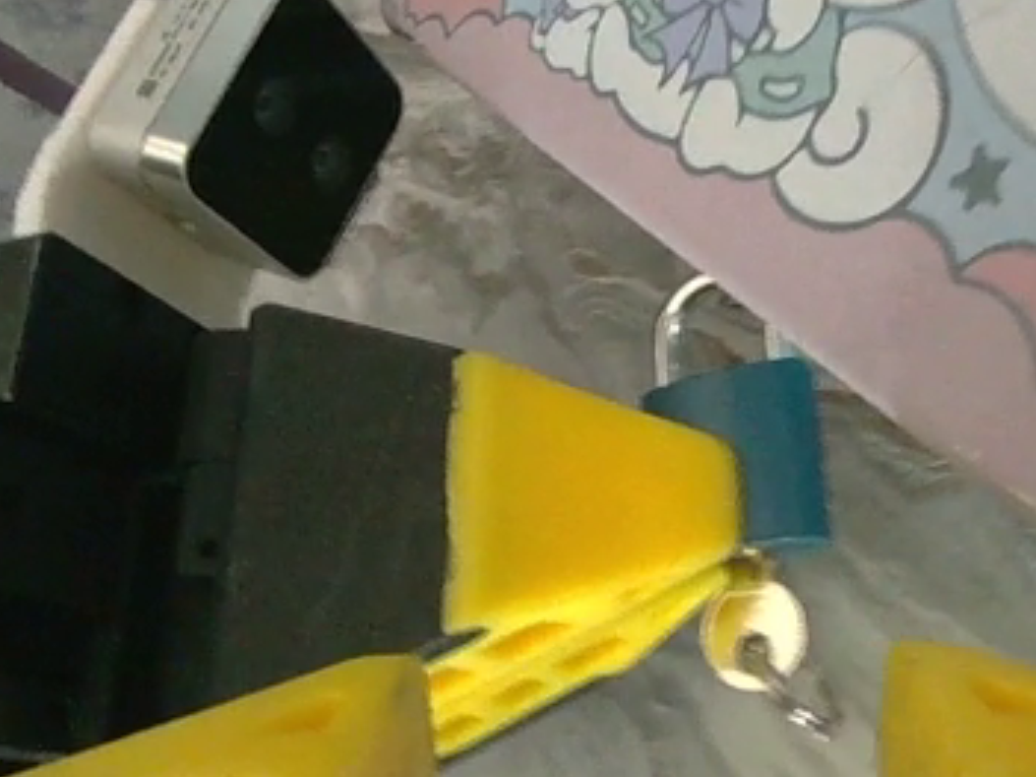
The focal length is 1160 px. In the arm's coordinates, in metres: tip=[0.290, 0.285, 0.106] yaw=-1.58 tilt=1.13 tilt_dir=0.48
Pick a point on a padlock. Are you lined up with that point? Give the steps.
Padlock: at (760, 441)
Spot straight below the gripper: (775, 718)
Error right in the picture ≈ -0.019 m
Error up in the picture ≈ 0.036 m
Picture right, in the arm's axes = (cos(yaw), sin(yaw)) = (cos(-1.58), sin(-1.58)) = (-0.009, -1.000)
Picture up, in the arm's axes = (-sin(yaw), cos(yaw)) = (1.000, -0.009)
Move = error right · picture right + error up · picture up = -0.019 · (-0.009, -1.000) + 0.036 · (1.000, -0.009) = (0.036, 0.019) m
Target = tip + move = (0.290, 0.285) + (0.036, 0.019) = (0.326, 0.304) m
Length of the move = √(0.036² + 0.019²) = 0.041 m
Lined up (within 0.02 m)? 0.041 ≥ 0.02, so no
